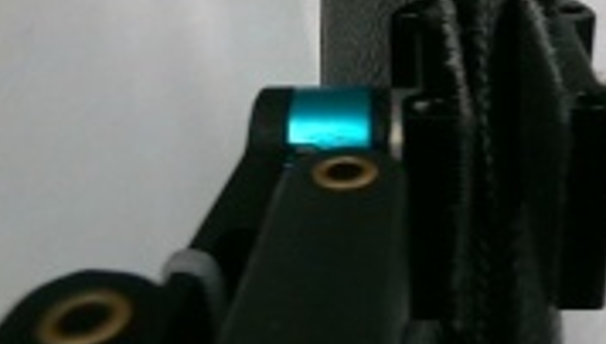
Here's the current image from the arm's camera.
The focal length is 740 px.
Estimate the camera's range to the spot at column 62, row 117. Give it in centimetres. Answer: Approx. 23cm.
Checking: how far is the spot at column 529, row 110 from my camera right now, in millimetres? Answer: Approx. 97mm.
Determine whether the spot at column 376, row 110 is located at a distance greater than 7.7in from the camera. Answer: No.
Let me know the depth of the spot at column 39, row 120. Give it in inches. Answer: Approx. 9in.
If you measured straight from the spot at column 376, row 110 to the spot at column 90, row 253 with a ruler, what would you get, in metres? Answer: Approx. 0.14m.
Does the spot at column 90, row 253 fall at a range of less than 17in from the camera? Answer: Yes.
